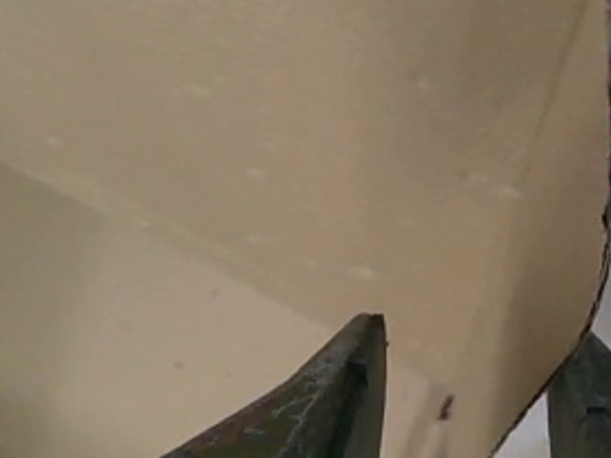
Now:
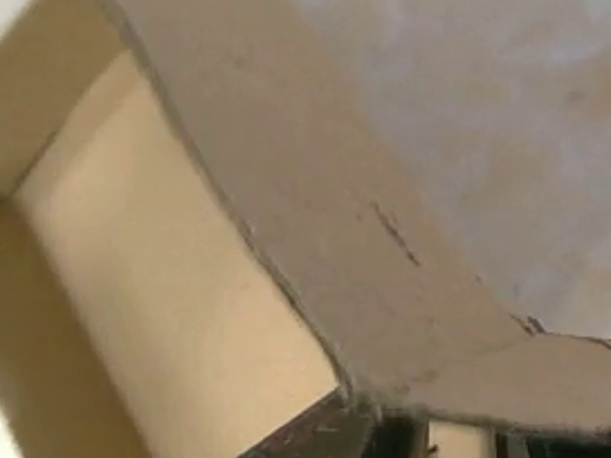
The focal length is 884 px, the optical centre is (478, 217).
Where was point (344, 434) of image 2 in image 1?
on the gripper
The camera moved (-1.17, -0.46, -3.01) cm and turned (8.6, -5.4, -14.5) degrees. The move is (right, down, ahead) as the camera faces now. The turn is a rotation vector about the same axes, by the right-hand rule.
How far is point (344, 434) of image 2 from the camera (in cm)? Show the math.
Same point in image 1: it moves with the camera, so can't triangulate
Depth: about 9.2 cm
